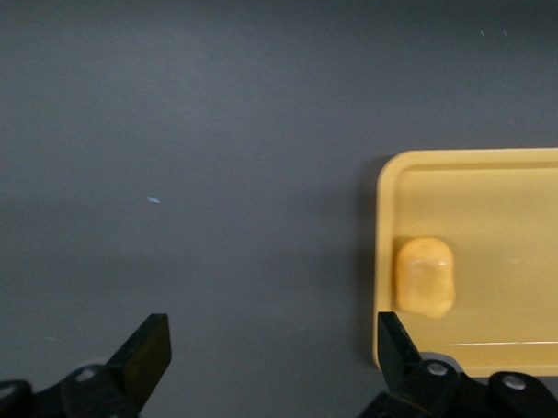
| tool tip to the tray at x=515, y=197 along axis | 22.7 cm |
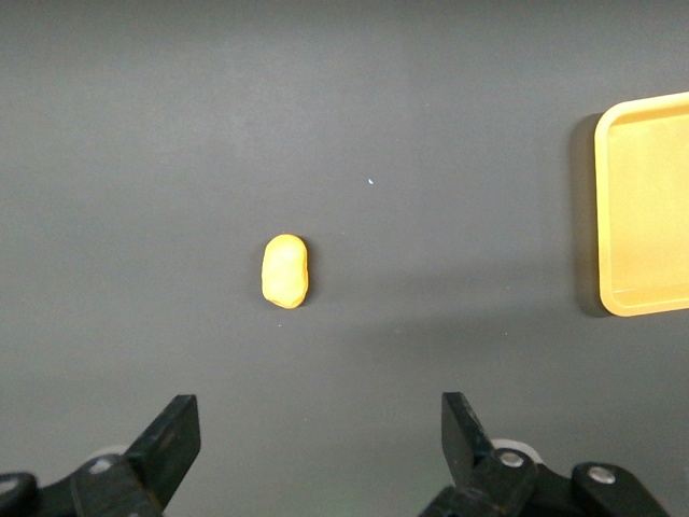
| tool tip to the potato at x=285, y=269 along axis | 33.6 cm |
